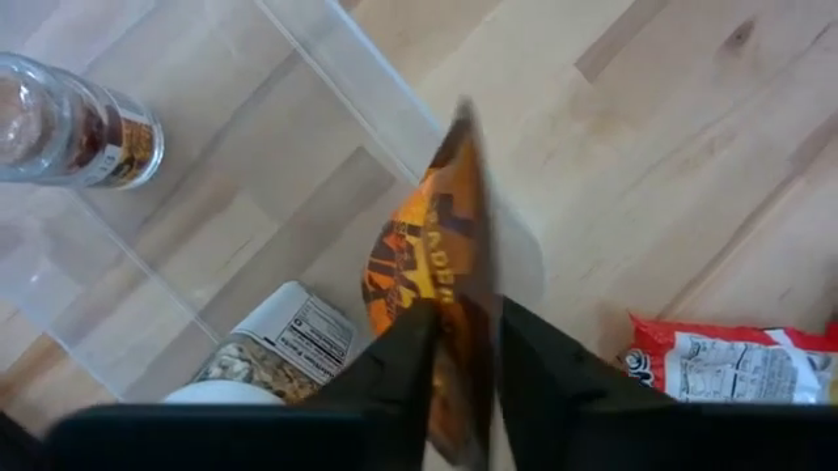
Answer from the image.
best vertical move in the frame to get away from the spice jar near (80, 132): down
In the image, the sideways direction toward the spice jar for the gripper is left.
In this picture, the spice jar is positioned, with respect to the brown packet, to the left.
